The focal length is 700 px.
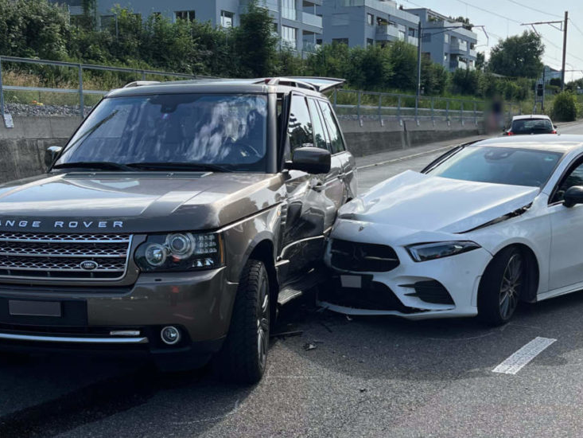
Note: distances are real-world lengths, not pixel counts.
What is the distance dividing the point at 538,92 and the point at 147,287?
53307mm

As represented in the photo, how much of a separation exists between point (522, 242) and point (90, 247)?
3384mm

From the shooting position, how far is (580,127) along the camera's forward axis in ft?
173

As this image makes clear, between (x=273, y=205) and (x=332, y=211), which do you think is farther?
(x=332, y=211)

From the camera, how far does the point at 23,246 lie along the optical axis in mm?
3707

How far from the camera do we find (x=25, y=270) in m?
3.71

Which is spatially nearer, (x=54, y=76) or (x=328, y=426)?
(x=328, y=426)

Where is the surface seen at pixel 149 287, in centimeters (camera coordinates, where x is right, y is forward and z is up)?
(-72, 358, -35)

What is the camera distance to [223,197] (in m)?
3.93

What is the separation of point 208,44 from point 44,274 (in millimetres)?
34601

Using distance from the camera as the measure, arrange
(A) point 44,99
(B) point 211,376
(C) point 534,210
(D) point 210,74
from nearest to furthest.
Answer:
1. (B) point 211,376
2. (C) point 534,210
3. (A) point 44,99
4. (D) point 210,74

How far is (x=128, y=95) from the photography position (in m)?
5.45

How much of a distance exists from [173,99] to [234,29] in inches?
1343

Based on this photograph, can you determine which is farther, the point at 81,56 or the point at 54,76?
the point at 81,56

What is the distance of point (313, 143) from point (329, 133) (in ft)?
2.88

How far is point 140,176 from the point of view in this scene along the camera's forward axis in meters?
4.48

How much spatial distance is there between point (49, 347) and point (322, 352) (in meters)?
1.93

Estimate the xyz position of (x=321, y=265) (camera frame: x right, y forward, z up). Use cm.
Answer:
(25, 584, -39)

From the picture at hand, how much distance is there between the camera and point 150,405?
4.00 meters

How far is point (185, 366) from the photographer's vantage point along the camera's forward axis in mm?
3831

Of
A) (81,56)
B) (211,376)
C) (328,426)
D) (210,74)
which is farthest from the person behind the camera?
(210,74)

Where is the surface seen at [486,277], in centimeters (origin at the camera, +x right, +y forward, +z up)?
(148, 528, -44)

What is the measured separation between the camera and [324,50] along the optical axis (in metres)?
50.2
